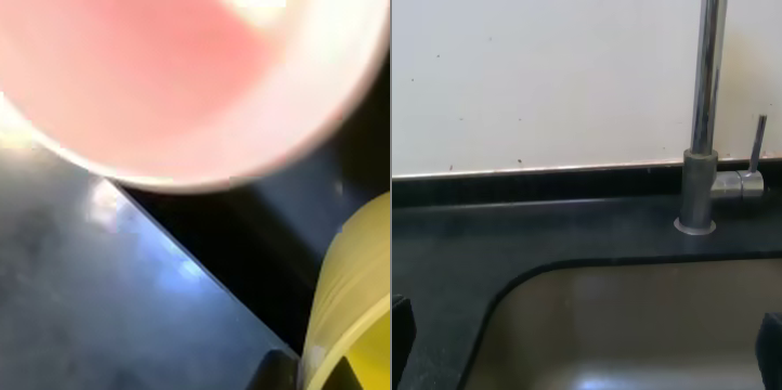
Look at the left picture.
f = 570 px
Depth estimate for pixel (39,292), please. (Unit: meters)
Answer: around 0.210 meters
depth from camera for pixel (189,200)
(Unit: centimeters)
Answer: around 20.1 centimeters
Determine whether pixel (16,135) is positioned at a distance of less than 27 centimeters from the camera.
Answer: yes
